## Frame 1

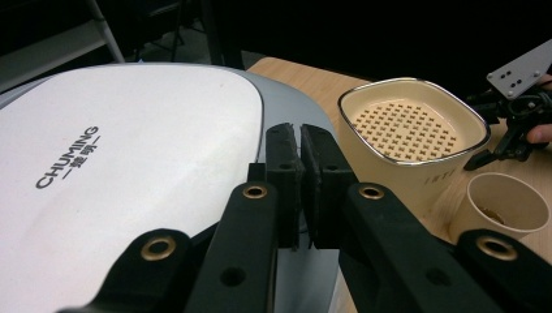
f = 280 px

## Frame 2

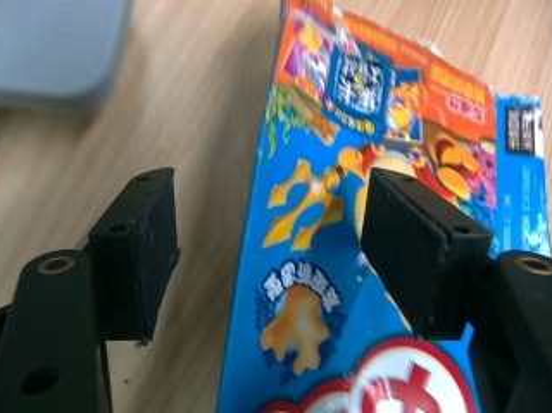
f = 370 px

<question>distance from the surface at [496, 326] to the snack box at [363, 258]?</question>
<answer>3.5 cm</answer>
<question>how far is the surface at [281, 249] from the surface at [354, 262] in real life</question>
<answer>1.9 cm</answer>
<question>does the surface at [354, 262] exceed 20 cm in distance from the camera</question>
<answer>nope</answer>
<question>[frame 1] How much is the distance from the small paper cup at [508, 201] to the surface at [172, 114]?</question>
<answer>37.5 cm</answer>
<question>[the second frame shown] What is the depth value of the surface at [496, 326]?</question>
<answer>7.1 cm</answer>
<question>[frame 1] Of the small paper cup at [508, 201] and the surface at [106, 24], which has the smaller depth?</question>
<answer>the small paper cup at [508, 201]</answer>
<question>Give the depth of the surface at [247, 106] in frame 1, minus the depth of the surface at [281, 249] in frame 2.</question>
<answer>4.6 cm</answer>
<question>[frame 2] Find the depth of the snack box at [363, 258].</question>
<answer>10.1 cm</answer>
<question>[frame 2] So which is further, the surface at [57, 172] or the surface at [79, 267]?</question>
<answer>the surface at [57, 172]</answer>
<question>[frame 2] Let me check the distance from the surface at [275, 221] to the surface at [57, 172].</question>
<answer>7.3 cm</answer>
